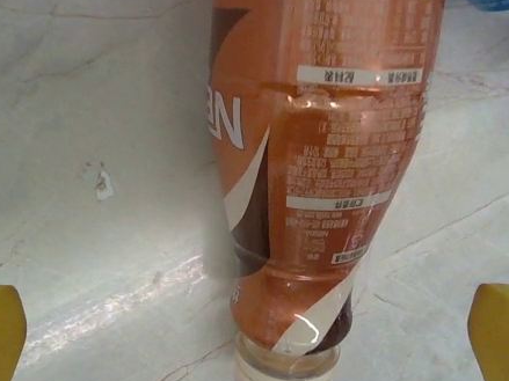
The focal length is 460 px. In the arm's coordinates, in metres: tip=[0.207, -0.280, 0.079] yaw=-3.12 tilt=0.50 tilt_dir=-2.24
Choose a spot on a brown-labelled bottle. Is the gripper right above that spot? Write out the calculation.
Brown-labelled bottle: at (331, 90)
Spot straight below the gripper: (185, 232)
Gap right in the image: about 0.021 m
Gap up in the image: about 0.045 m
Image right, in the arm's axes = (cos(yaw), sin(yaw)) = (cos(-3.12), sin(-3.12)) = (-1.000, -0.022)
Image up, in the arm's axes = (-sin(yaw), cos(yaw)) = (0.022, -1.000)
Move = gap right * image right + gap up * image up = 0.021 * (-1.000, -0.022) + 0.045 * (0.022, -1.000) = (-0.020, -0.045) m
Target = tip + move = (0.207, -0.280) + (-0.020, -0.045) = (0.187, -0.325) m
Length of the move = sqrt((-0.020)^2 + (-0.045)^2) = 0.049 m
Lined up (within 0.02 m)? 0.049 >= 0.02, so no
